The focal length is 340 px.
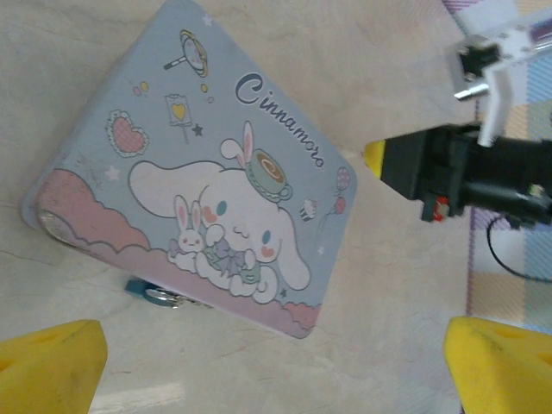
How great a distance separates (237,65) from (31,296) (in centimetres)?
16.7

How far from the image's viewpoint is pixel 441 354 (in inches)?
21.64

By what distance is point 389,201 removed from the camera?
17.36 inches

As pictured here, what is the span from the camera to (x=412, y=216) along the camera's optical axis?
48.8 centimetres

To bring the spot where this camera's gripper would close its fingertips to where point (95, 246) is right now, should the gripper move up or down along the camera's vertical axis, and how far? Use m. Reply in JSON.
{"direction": "up", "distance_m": 0.020}

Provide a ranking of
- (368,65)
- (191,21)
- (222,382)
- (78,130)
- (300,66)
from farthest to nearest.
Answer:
1. (368,65)
2. (300,66)
3. (222,382)
4. (191,21)
5. (78,130)

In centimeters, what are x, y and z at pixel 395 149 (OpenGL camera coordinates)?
(10.4, 4.9, -28.1)

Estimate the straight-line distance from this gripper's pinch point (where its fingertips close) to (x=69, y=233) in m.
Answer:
0.09

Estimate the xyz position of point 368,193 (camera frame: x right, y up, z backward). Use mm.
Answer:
(118, 17, -408)

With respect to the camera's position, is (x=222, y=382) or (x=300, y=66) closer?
(x=222, y=382)

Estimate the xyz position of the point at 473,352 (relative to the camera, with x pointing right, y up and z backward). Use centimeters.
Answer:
(4.9, -3.5, -8.2)

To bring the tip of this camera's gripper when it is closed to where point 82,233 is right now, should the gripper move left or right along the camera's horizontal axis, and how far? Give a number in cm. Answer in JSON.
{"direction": "left", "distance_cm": 7.4}

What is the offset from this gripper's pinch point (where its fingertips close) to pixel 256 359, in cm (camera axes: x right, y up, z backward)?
(-1.3, -9.3, -19.3)

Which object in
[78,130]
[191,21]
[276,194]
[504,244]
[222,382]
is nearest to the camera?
[78,130]

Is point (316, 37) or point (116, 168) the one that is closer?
point (116, 168)

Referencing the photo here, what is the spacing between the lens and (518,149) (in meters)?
0.23

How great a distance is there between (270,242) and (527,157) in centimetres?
18.6

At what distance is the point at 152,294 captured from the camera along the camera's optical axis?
0.638 ft

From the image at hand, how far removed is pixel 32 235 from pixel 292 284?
149 millimetres

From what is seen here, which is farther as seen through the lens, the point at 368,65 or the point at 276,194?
the point at 368,65

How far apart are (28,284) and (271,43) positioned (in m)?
0.26

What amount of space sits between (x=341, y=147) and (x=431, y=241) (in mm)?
265

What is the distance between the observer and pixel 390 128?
0.45 m

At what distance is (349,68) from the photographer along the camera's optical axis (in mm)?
387

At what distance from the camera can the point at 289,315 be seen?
208 mm

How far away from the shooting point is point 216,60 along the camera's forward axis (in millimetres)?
173

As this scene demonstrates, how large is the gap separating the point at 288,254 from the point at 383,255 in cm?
26.1
